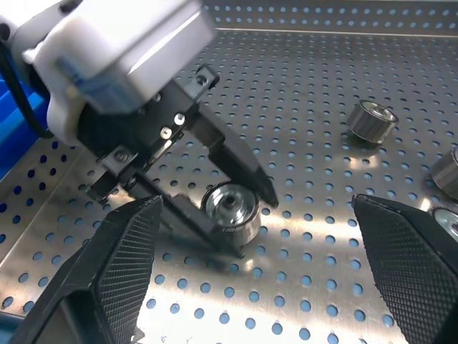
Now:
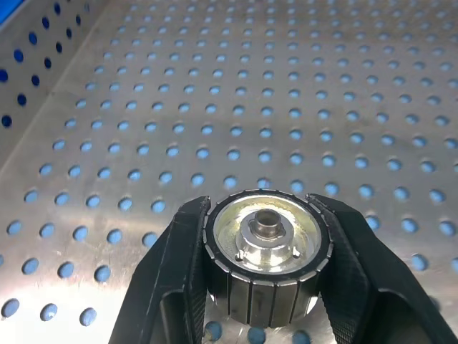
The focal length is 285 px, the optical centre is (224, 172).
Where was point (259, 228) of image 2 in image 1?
moved
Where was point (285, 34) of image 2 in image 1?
[255, 45]
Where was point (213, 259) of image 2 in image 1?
on the gripper
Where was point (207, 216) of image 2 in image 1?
on the gripper
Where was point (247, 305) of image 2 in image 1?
on the gripper
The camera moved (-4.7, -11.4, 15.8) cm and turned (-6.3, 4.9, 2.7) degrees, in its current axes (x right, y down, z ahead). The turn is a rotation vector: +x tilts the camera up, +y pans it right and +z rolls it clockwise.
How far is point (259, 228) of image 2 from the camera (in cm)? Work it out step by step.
In image 1: it moved, so can't triangulate
Estimated depth ~ 7.4 cm
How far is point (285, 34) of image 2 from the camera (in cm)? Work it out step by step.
In image 1: (255, 45)
Lens distortion: small
With the camera's turn undone = (255, 45) rotated by (6.3, -4.9, -2.7) degrees = (224, 5)
Shift in x = 224 - 285 = -61 px
Pixels from centre = 224 - 224 = 0 px
Depth = (focal length * move right - pixels from centre * move ahead) / shift = (285 * (-4.7) - 0 * 15.8) / (-61) = (-1339.5 - 0) / (-61) = -1339.5 / (-61) = 22.0 cm
